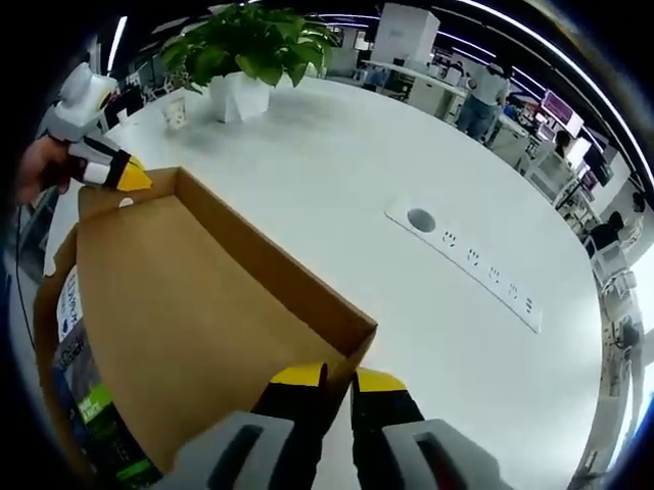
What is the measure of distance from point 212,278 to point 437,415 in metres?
0.24

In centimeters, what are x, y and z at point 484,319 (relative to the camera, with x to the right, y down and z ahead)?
(17.3, 6.4, 20.3)

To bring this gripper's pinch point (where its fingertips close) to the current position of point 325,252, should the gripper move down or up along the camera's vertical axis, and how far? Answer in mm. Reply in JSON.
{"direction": "up", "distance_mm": 67}

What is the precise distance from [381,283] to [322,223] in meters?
0.09

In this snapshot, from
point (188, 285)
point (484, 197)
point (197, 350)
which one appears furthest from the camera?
point (484, 197)

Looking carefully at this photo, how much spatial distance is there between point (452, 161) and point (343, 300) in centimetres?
43.5

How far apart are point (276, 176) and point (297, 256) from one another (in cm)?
13.9

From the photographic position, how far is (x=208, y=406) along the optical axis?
99 mm

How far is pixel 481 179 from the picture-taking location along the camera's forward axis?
38.1cm

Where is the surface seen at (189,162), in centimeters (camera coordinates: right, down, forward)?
(-26.0, -17.9, 28.1)

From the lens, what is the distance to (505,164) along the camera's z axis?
504mm

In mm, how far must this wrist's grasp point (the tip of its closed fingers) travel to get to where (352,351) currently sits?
22

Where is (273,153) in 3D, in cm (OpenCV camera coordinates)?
(-10.4, -18.0, 30.6)

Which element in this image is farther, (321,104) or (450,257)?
(321,104)

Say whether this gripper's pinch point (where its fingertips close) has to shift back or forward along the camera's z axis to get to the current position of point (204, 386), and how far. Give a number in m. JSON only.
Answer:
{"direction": "back", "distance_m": 0.020}

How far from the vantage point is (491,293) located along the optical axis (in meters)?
0.22

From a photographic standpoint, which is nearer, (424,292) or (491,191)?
(424,292)

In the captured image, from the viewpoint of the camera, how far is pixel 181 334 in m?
0.12

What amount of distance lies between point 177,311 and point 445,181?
0.42 meters

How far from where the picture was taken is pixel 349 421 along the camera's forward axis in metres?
0.14

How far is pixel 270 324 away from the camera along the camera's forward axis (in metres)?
0.15

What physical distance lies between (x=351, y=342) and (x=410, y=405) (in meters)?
0.08

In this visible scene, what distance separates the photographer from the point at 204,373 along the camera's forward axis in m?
0.11

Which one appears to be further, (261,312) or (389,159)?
(389,159)

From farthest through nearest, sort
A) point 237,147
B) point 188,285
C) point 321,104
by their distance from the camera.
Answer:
point 321,104, point 237,147, point 188,285

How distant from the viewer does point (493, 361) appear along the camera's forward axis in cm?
17.7

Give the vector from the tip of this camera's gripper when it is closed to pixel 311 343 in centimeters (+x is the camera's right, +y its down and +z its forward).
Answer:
(-3.1, 0.4, 2.4)
